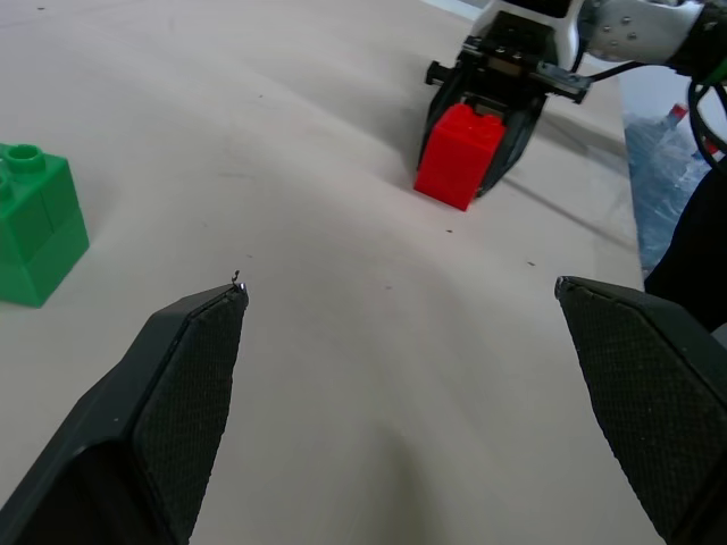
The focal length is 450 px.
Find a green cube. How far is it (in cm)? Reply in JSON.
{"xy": [36, 224], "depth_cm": 14.0}
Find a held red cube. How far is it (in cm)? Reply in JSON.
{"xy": [460, 157], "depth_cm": 22.7}
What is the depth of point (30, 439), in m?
0.122
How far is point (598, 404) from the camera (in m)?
0.085
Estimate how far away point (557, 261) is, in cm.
23.4
